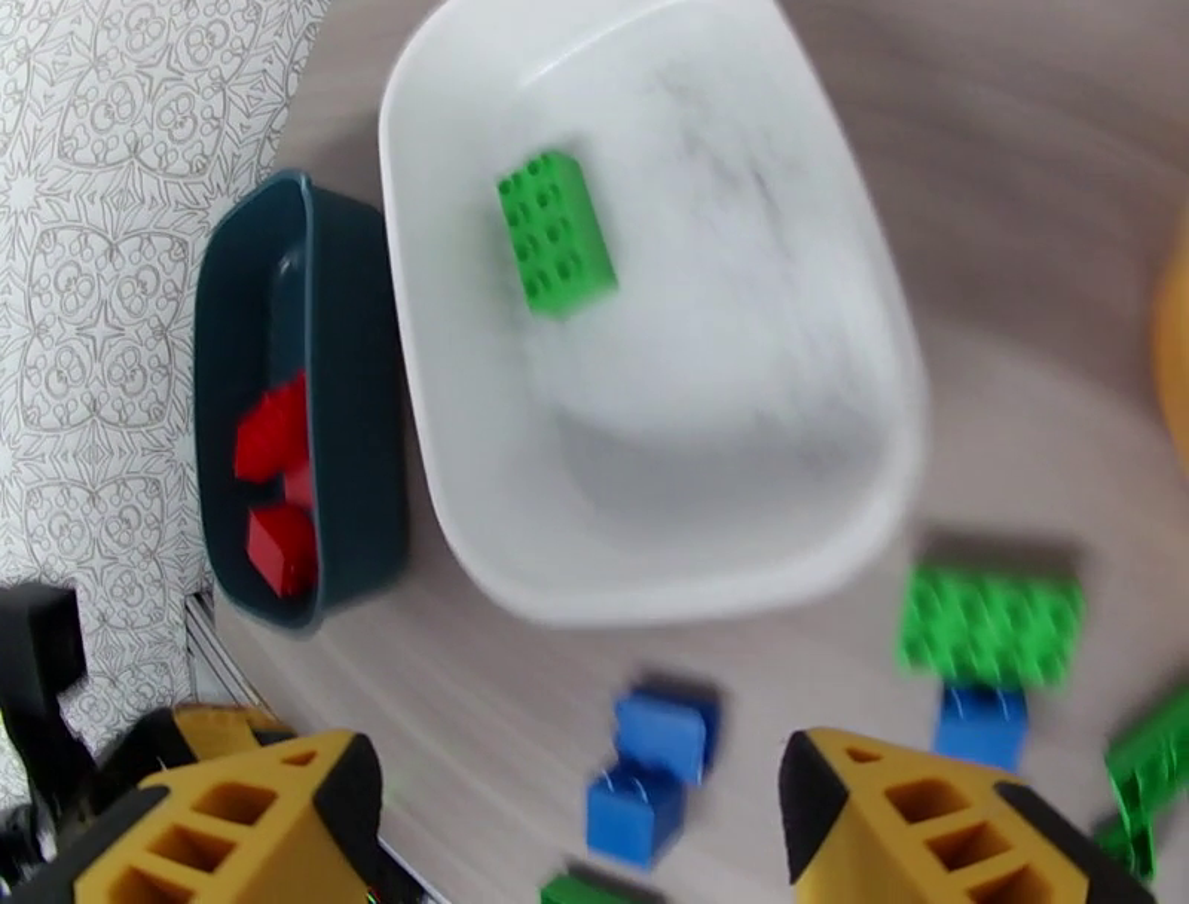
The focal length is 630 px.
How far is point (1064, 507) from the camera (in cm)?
15.4
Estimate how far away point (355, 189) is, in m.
0.331
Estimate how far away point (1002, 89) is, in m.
0.146
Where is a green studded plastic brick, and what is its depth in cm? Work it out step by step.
Location: (555, 234)
Edges: (512, 247), (596, 220)
Span in the image = sqrt((596 - 512)**2 + (247 - 220)**2) = 88 px
Physical span ~ 3.4 cm
Distance from the camera = focal length * physical span / span in the image = 630 * 3.4 / 88 = 24.3 cm
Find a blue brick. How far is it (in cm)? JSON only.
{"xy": [633, 802], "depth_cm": 21.7}
